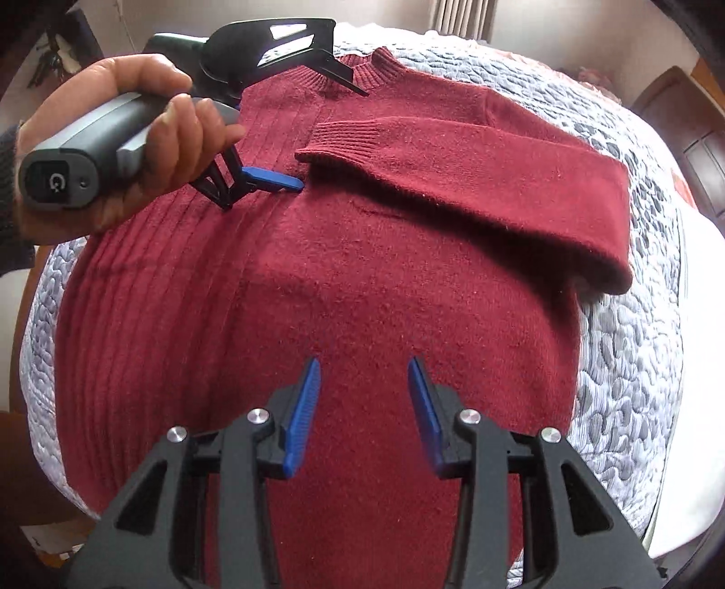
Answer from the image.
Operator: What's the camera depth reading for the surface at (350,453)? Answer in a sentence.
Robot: Its depth is about 5.7 inches.
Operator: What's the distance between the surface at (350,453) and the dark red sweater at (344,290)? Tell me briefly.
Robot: About 4.0 inches.
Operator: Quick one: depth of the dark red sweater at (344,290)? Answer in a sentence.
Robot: The camera is 7.0 inches from the dark red sweater at (344,290).
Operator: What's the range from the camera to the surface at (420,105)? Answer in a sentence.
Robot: The camera is 9.2 inches from the surface at (420,105).
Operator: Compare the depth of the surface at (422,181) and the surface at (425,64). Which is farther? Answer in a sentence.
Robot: That's the surface at (425,64).
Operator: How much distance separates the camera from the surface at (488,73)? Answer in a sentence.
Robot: It's about 9.1 inches away.
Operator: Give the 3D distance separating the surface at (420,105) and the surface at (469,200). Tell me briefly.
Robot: About 5.4 inches.
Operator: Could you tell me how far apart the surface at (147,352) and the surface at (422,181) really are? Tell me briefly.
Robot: approx 10.0 inches
